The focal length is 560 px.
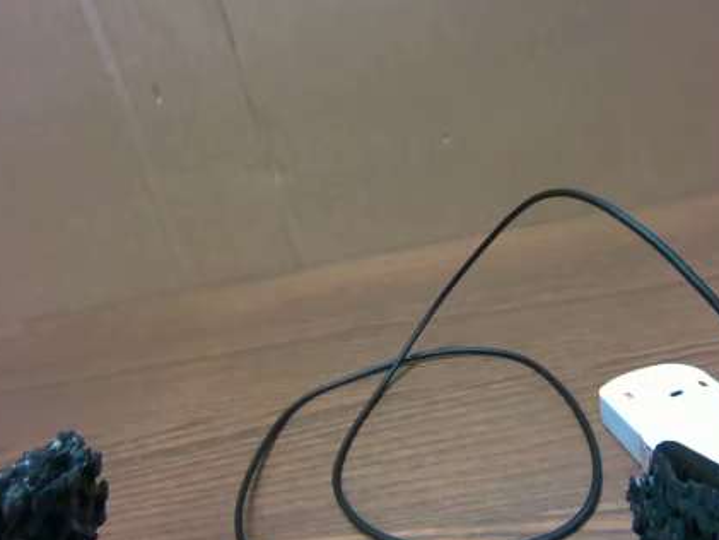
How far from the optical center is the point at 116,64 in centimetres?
58.6

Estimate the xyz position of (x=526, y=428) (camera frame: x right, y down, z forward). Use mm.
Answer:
(106, 100, 346)

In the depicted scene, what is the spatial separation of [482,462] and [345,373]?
0.484ft

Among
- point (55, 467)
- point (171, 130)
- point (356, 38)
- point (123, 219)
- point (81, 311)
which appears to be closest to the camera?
point (55, 467)

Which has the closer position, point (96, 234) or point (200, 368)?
point (200, 368)

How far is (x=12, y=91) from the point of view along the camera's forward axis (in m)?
0.611

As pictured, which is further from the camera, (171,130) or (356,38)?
(171,130)

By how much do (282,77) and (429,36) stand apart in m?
0.155

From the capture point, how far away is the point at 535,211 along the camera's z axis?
1.966 feet

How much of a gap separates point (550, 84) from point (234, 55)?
0.323m

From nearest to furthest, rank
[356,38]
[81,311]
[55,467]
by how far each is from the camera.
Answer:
[55,467]
[356,38]
[81,311]

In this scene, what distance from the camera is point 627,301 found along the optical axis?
435mm

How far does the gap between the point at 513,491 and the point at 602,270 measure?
0.253 metres

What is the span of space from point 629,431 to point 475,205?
350mm

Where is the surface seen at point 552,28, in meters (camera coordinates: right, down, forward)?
(0.187, -0.234, 0.525)

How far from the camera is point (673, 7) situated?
1.661 feet

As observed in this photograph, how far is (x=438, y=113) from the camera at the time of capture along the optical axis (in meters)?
0.572

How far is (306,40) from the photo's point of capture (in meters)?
0.555

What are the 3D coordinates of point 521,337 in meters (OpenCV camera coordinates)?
(0.127, 0.053, 0.429)

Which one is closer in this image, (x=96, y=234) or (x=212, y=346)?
(x=212, y=346)

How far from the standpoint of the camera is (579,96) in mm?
550

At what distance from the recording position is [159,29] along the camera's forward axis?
0.567 m

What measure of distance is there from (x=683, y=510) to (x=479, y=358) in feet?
1.123
